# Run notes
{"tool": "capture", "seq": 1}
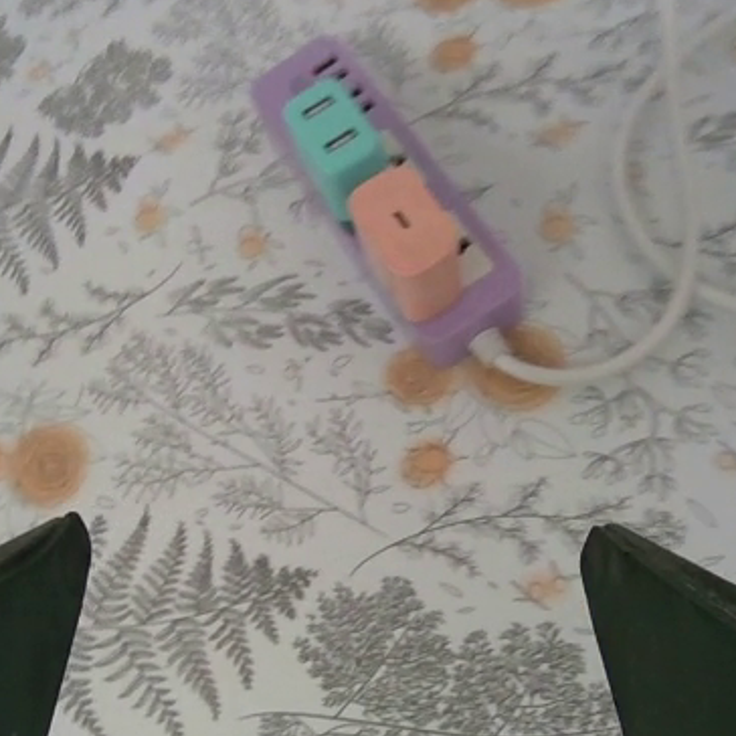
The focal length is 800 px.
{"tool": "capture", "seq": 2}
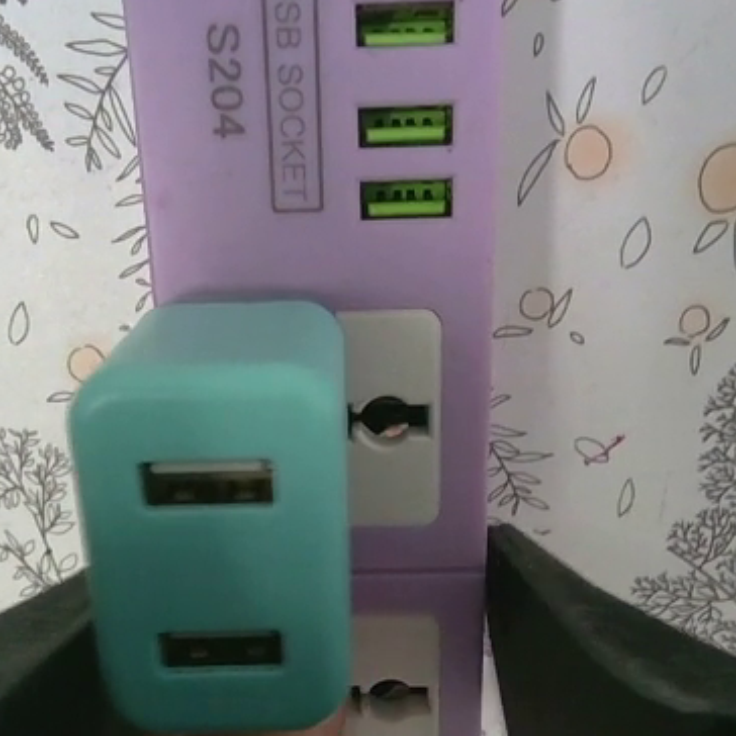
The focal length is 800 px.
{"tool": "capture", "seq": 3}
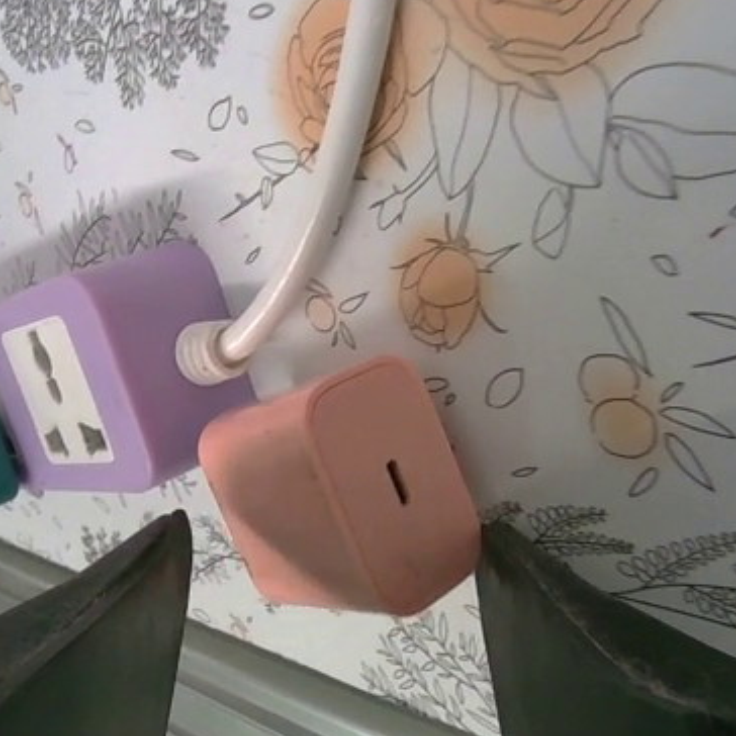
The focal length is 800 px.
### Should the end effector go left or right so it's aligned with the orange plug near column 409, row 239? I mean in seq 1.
Hmm, right.

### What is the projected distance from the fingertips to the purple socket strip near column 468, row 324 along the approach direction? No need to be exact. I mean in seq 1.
Looks like 0.15m.

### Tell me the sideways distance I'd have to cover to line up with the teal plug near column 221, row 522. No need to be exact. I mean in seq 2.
For the teal plug near column 221, row 522: 0.01m to the left.

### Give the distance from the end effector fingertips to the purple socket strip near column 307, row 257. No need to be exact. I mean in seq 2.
The purple socket strip near column 307, row 257 is 0.06m away.

